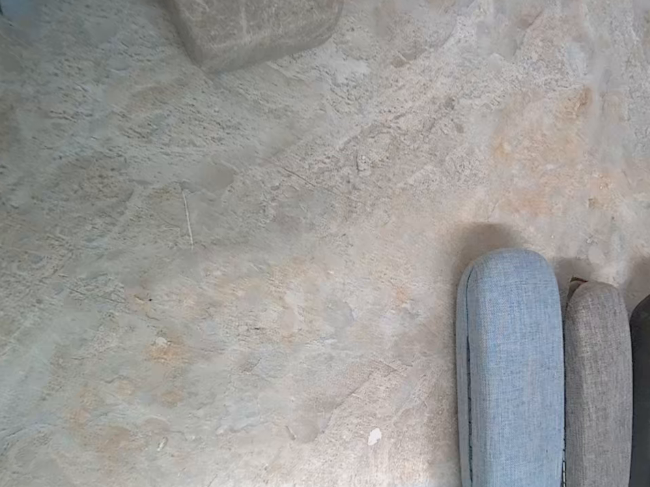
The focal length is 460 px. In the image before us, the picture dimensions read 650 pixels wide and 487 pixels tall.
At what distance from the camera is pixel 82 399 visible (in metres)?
0.20

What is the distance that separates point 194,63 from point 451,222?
14.0 centimetres

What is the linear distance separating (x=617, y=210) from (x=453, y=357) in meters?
0.16

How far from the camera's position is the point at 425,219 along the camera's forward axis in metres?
0.25

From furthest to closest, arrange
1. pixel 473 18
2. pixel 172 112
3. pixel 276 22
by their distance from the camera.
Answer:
1. pixel 473 18
2. pixel 172 112
3. pixel 276 22

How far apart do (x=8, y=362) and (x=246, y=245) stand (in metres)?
0.10

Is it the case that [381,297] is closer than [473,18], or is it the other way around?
[381,297]

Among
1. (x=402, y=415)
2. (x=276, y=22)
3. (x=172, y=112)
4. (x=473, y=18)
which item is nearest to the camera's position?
(x=276, y=22)

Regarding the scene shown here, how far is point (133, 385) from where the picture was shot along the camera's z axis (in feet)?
0.68

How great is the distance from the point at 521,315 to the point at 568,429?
0.258 feet

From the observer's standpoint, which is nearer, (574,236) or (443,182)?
(443,182)

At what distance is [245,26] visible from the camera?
0.20 metres

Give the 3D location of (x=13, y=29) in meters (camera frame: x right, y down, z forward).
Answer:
(-0.109, -0.071, 0.207)

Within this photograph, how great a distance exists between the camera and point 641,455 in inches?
9.89

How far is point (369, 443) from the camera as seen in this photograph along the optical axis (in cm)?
23.4

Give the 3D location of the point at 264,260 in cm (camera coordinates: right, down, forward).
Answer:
(-2.6, 0.9, 22.5)

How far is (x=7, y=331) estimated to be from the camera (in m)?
0.20

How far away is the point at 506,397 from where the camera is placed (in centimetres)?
21.7

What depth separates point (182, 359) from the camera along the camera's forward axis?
214mm

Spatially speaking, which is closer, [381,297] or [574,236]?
[381,297]

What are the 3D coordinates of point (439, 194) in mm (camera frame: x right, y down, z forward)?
(64, -25, 251)

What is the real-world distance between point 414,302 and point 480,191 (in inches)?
2.86

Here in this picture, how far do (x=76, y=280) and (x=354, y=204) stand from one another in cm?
12.1
